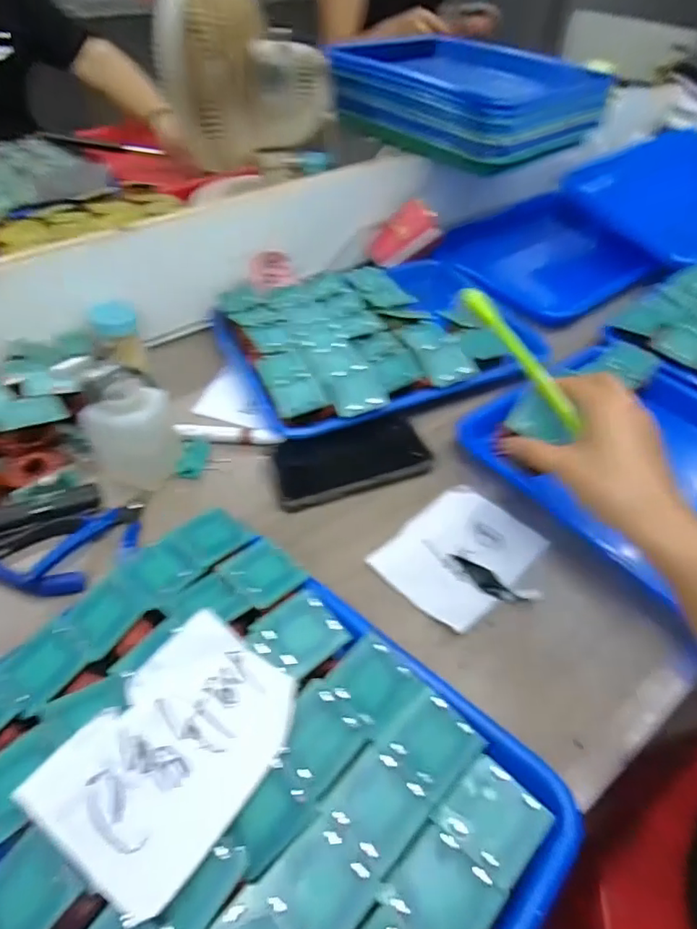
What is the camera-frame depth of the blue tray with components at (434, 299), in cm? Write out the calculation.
Opposite edges: (251, 405), (543, 337)
True size parallel to the image plane ≈ 33.9 cm
Size in pixels = sqrt((543 - 251)^2 + (405 - 337)^2) = 300 px
Focal length ≈ 550 px
Distance = focal length * true size / size in pixels = 550 * 33.9 / 300 = 62.1 cm
